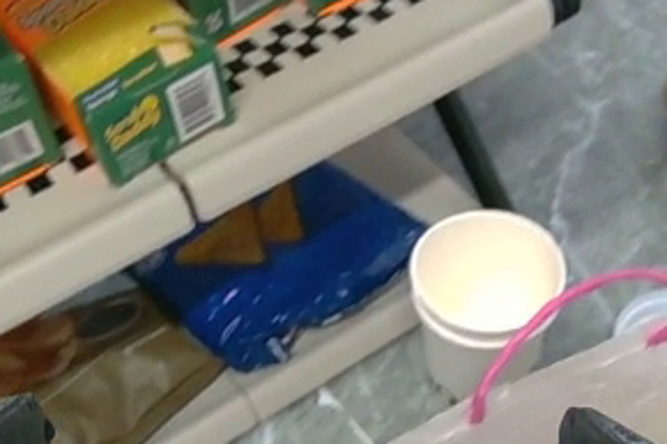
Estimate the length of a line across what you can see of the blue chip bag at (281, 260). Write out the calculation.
Physical size ≈ 16.3 cm
Edge pixels: (189, 328), (375, 193)
Size in pixels = √((375 − 189)² + (328 − 193)²) = 230 px
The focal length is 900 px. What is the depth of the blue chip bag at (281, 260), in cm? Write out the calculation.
Distance from the camera = focal length × physical size / size in pixels = 900 × 16.3 / 230 = 63.8 cm
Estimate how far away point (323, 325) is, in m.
0.612
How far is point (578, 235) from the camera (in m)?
0.691
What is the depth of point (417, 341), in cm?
64.6
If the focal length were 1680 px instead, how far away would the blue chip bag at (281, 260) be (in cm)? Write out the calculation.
Distance from the camera = focal length × physical size / size in pixels = 1680 × 16.3 / 230 = 119.1 cm
